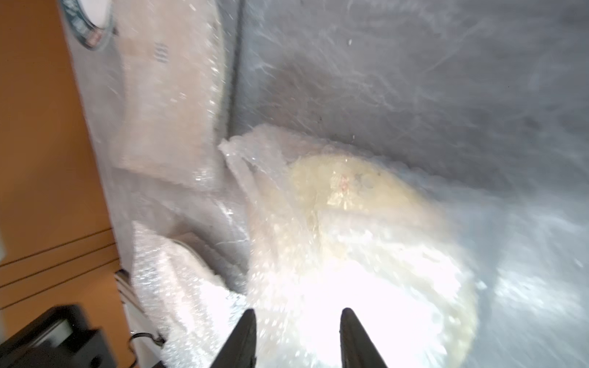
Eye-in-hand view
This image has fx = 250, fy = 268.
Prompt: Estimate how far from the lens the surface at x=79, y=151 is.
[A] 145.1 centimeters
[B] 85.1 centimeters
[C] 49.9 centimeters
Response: C

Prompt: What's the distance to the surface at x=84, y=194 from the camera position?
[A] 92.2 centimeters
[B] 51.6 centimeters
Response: B

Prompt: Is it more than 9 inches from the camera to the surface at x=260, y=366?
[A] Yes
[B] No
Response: B

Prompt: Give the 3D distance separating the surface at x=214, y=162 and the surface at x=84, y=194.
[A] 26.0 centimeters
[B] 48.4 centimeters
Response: B

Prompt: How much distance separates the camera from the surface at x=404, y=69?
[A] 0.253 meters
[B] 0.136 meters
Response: B

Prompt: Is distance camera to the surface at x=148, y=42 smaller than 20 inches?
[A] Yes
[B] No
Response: A

